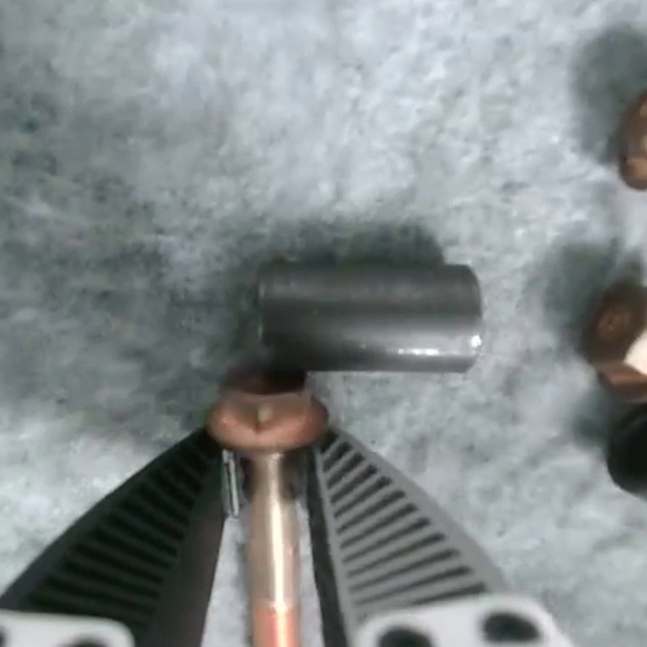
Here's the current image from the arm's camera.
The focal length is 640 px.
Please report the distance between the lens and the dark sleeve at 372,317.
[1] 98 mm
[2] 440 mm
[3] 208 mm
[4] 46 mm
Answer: [1]
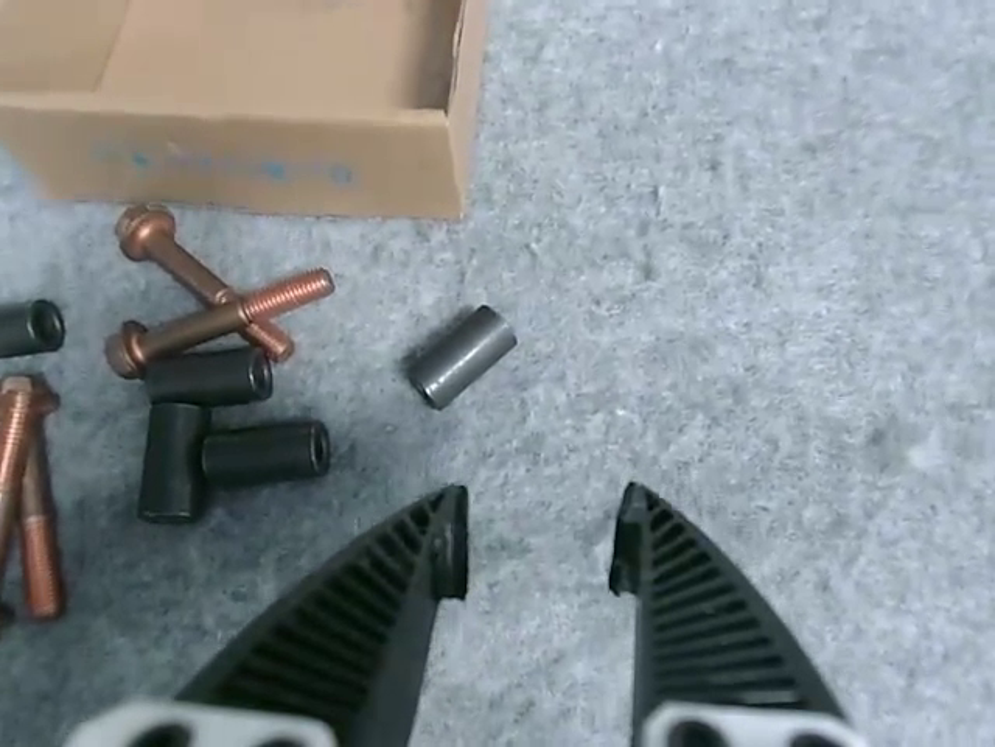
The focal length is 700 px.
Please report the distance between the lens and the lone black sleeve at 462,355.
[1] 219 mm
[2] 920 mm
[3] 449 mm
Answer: [1]
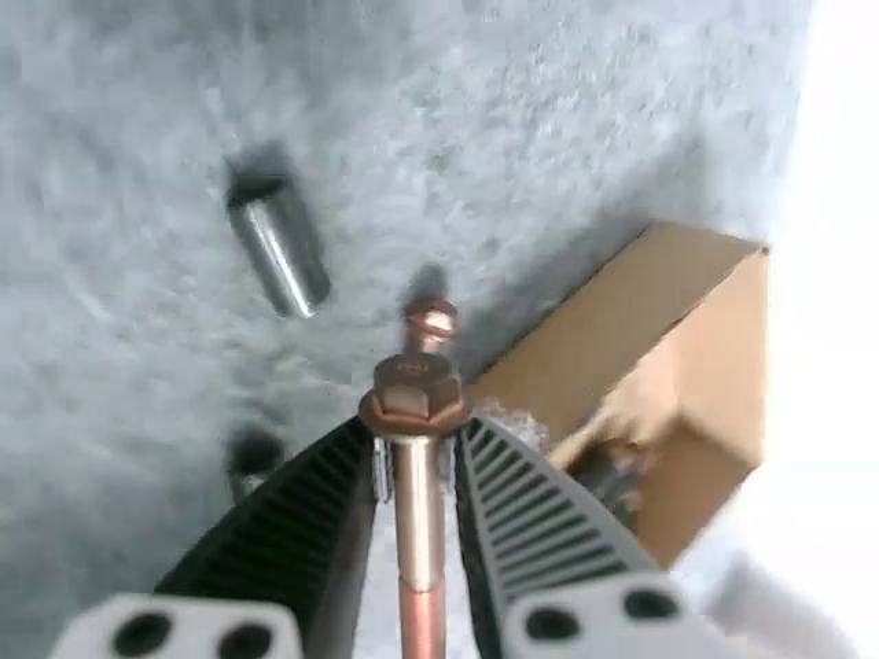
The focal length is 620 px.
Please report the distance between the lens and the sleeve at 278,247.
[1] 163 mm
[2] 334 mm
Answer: [1]
